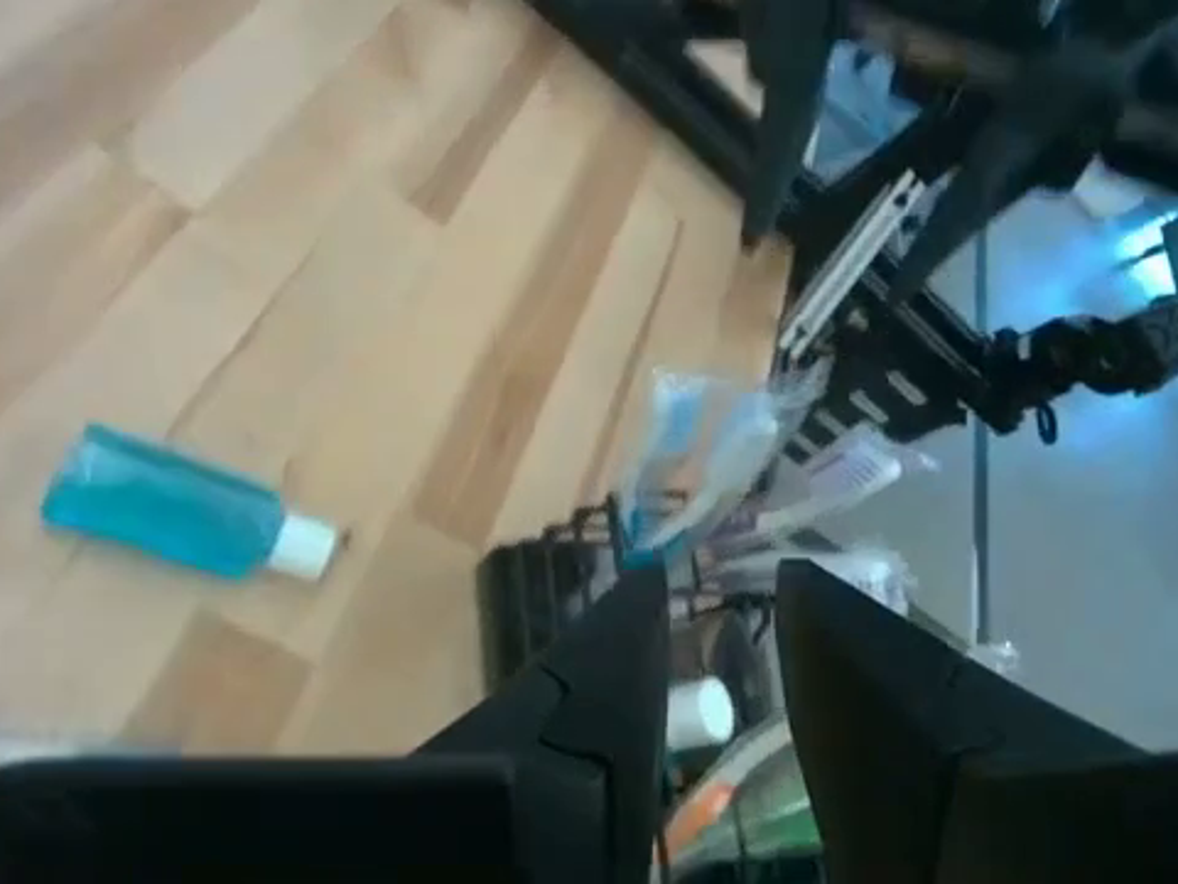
Can the hand, opened 2.5 inches, get around the teal bottle? Yes or no?
Yes

